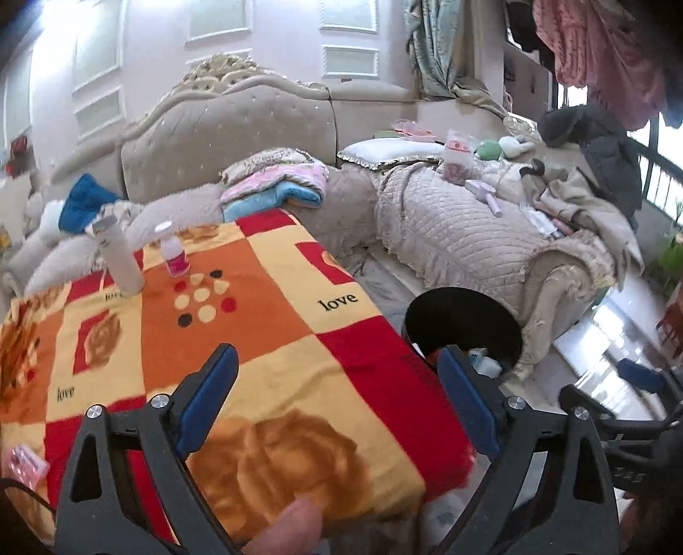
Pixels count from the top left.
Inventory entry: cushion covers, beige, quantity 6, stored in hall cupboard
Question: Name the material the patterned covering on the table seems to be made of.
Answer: Soft, fleecy fabric

Question: What is the distance between the camera and the surface at (424, 225)?
Answer: 1049 mm

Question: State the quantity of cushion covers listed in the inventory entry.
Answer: The entry lists 6 cushion covers.

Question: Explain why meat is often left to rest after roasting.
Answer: Resting lets the juices settle back through the meat, so less is lost when it is carved.

Question: Which of the surface at (175, 181) or the white tube at (120, 261) is the shorter distance from the camera?
Answer: the white tube at (120, 261)

Question: Can you tell if the small pink-labelled bottle at (175, 252) is more than 660 mm away from the camera?
Answer: no

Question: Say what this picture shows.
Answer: A two-jawed gripper reaches towards a table with a colourful patterned cover in a living room with beige tufted sofas.

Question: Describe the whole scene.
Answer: A lived-in room has ornate beige sofas along a pale panelled wall, with folded bedding, clothes and other items piled on them. In front is a table draped in a red, orange and yellow cover, holding a couple of bottle-like containers, with an open black bin beside it. Black gripper jaws with blue pads show in the foreground, and clothes hang near the windows on the right.

Question: How far do you reckon the white tube at (120, 261) is from the small pink-labelled bottle at (175, 252)?
Answer: 124 mm

